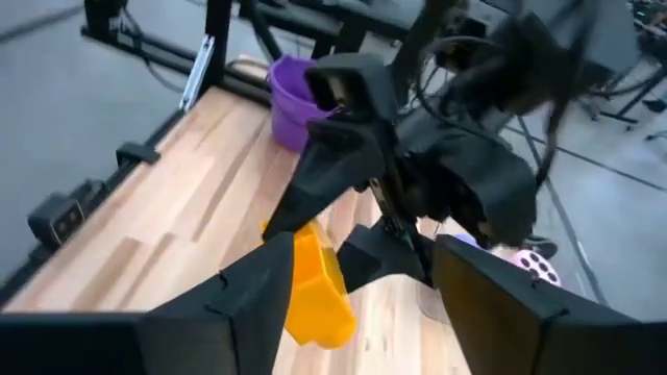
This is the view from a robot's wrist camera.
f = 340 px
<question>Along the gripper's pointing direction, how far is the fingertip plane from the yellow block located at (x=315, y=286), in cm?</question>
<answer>The yellow block located at (x=315, y=286): 3.2 cm.</answer>
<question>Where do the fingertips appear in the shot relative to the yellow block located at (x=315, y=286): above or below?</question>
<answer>The fingertips appear above the yellow block located at (x=315, y=286) in the shot.</answer>
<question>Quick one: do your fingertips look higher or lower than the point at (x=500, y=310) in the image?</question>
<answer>In the image, the fingertips appear higher than the point at (x=500, y=310).</answer>
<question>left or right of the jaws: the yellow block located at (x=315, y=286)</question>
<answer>My answer: left.</answer>
